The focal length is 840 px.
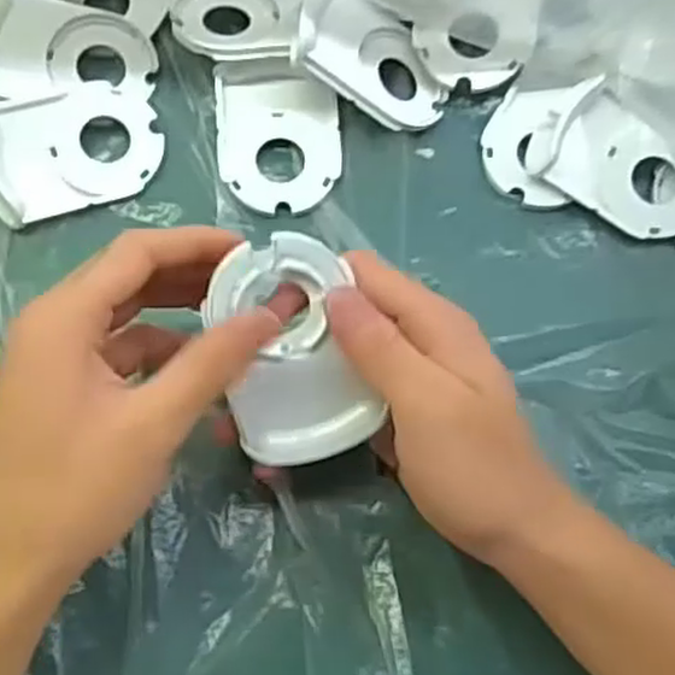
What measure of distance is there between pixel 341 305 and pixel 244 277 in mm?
36

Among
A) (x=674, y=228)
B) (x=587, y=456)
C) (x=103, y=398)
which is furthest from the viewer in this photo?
(x=674, y=228)

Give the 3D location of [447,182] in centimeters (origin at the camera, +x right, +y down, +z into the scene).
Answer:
(5.2, -7.4, 40.2)

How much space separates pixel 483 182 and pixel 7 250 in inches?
8.85

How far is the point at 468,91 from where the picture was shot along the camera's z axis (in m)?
0.408

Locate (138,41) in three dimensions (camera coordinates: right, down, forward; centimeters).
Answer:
(-9.8, -14.5, 40.5)

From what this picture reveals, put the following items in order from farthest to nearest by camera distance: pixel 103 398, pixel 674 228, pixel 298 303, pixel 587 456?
pixel 674 228 > pixel 587 456 > pixel 298 303 > pixel 103 398

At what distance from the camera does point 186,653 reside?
1.044 feet

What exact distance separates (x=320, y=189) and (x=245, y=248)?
11.0 cm

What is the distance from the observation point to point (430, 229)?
389mm

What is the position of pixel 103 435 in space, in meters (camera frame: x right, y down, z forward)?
(-0.073, 0.030, 0.254)

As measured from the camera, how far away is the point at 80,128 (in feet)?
1.259

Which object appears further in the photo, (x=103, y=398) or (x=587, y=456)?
(x=587, y=456)

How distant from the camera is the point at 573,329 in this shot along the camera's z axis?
0.377m

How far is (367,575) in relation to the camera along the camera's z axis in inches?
13.28

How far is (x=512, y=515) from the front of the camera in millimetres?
279

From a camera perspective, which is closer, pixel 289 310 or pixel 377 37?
pixel 289 310

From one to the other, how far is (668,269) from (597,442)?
9.5cm

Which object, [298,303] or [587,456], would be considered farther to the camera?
[587,456]

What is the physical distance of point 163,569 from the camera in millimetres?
318

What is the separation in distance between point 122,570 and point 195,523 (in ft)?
0.111

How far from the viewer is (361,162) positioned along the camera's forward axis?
395mm

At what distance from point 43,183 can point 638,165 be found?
0.277m
